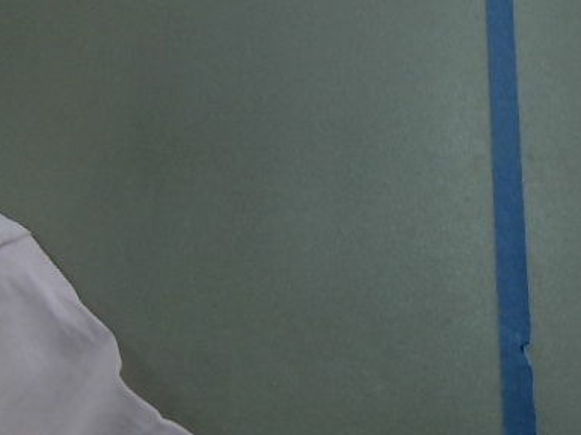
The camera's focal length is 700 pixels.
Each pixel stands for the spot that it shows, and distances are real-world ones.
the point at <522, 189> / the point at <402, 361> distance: 7.4 centimeters
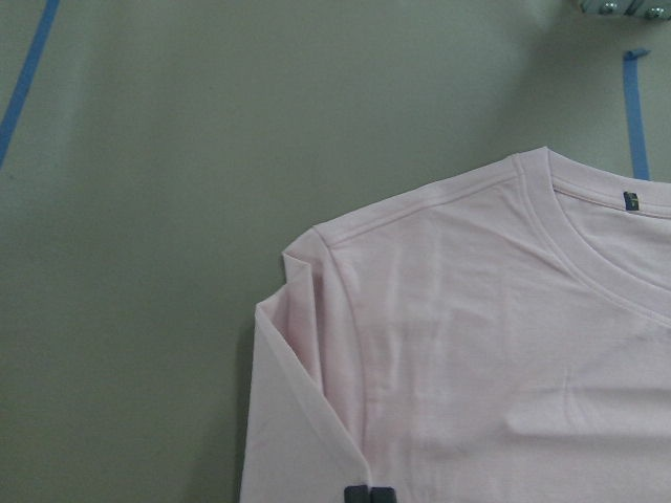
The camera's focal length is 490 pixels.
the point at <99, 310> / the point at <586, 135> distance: 31.1 centimeters
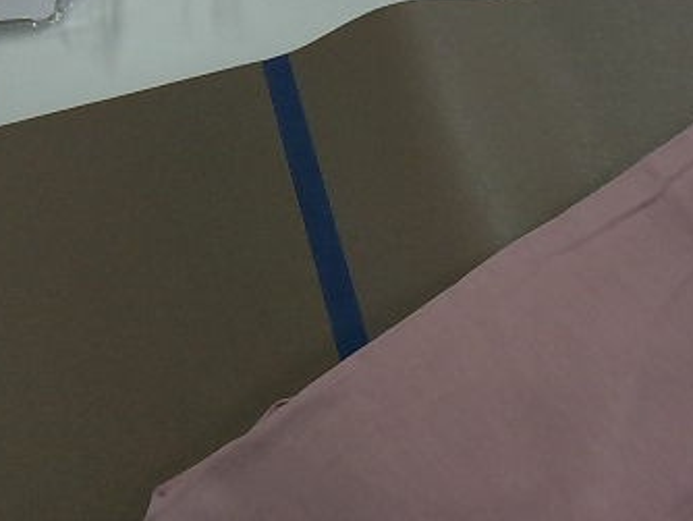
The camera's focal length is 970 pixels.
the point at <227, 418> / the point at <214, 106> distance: 11.7 centimeters
